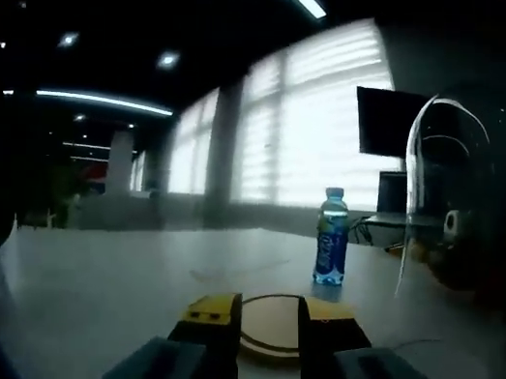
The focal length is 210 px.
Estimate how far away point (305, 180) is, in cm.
175.6
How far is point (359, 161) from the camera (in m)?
1.439
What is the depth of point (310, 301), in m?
0.109
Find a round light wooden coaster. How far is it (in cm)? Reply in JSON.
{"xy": [268, 315], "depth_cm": 25.3}
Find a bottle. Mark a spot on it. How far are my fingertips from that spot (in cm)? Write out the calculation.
Where the fingertips would meet: at (275, 287), depth ≈ 12.4 cm
Bottle: at (333, 228), depth ≈ 41.2 cm
Ahead = object depth - fingertip depth = 41.2 - 12.4 = 28.8 cm
Right of the fingertips ≈ 11.4 cm
Down from the fingertips ≈ -0.9 cm
Distance = √(ahead² + right² + down²) = √(28.8² + 11.4² + (-0.9)²) = 31.0 cm
